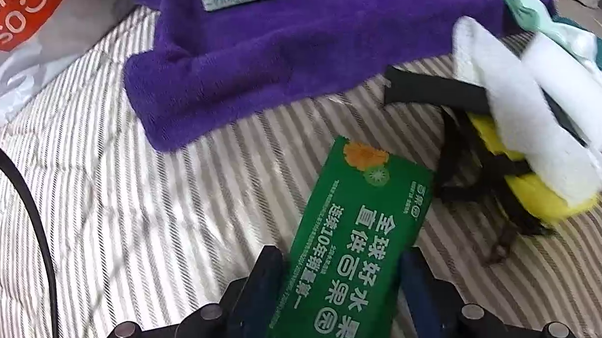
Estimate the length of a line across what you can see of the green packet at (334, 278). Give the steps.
Physical span ≈ 4.6 cm
Endpoints: (290, 263), (396, 300)
Span in the image = sqrt((396 - 290)^2 + (300 - 263)^2) = 112 px
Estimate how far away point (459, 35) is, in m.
0.137
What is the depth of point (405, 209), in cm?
13.2
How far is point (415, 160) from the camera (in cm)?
15.0
